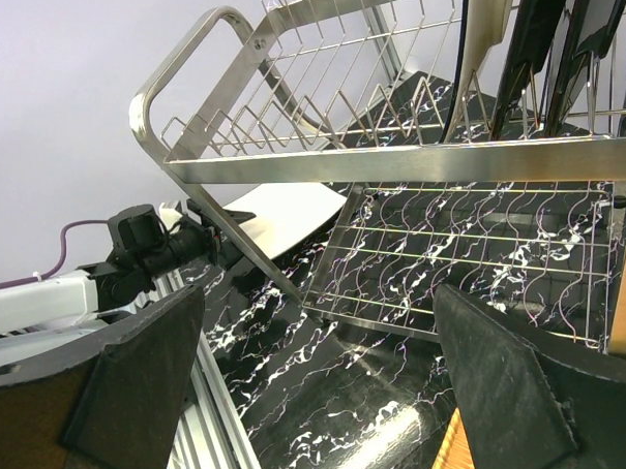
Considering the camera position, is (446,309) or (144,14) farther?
(144,14)

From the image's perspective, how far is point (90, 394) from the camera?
7.7cm

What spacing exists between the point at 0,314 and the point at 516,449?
59.8cm

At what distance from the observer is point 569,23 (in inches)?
6.80

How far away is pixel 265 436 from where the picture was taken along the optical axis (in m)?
0.572

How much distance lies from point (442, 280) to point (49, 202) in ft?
2.417

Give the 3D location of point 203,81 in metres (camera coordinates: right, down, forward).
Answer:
(-0.214, -0.301, 0.798)

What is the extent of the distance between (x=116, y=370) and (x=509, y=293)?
0.543 meters

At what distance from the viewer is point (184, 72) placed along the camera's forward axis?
77.6 cm

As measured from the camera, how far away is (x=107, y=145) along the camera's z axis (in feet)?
2.557

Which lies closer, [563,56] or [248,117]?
[563,56]

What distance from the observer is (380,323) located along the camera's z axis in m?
0.581

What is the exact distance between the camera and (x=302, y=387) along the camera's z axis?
0.590 meters

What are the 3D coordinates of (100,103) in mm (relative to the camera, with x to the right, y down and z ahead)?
(-384, -237, 739)

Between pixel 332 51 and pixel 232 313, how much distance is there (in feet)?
1.965

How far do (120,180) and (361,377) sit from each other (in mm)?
612

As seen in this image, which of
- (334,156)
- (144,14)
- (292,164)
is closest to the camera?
(334,156)

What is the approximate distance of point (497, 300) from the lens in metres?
0.535

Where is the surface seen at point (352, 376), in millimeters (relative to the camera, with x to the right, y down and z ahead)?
(55, 200, 565)

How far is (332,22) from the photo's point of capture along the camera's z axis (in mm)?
857

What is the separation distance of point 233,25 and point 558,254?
0.501 m

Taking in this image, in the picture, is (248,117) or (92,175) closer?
(92,175)

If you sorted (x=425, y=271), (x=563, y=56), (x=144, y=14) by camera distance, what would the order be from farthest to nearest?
(x=144, y=14) → (x=425, y=271) → (x=563, y=56)
